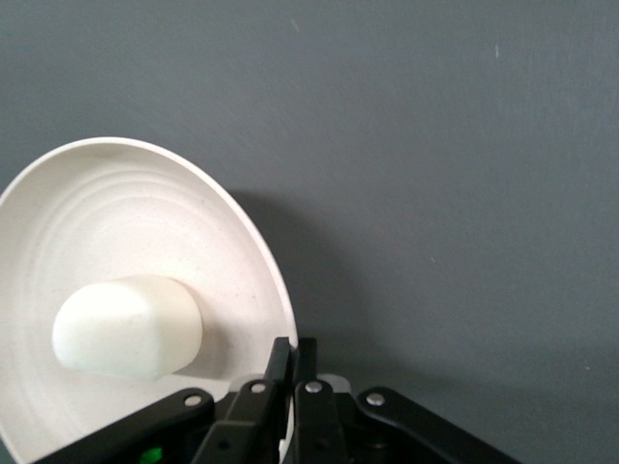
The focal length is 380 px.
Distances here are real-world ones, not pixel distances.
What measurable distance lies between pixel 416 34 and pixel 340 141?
0.066 m

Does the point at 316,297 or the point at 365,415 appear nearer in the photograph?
the point at 365,415

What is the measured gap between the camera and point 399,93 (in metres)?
0.195

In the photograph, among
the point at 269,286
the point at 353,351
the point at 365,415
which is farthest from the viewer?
the point at 353,351

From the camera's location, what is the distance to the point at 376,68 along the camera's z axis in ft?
0.648

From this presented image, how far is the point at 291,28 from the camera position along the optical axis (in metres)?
0.208

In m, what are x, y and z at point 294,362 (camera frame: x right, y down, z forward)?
(-0.007, 0.051, 0.148)

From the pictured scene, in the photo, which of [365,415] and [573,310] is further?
[573,310]

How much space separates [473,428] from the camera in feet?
0.634

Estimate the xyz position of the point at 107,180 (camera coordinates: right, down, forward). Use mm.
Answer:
(-100, -26, 181)

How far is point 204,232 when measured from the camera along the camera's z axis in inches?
7.16

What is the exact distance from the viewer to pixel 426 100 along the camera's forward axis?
19.2cm

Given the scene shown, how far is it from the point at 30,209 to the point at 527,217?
24.4cm

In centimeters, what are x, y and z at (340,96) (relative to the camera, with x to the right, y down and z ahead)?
(1.6, -7.5, 20.3)

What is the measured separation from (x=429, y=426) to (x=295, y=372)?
0.051m

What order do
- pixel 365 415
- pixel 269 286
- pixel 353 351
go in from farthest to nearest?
pixel 353 351 > pixel 269 286 > pixel 365 415

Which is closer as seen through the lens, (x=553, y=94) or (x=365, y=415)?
(x=365, y=415)

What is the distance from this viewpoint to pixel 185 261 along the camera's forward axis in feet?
0.621

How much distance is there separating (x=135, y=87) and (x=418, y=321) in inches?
8.62

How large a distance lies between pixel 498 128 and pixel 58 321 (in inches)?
8.71

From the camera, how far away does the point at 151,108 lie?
0.756 feet

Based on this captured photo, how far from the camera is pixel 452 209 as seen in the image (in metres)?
0.192

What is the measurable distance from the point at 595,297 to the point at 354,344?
0.394 feet
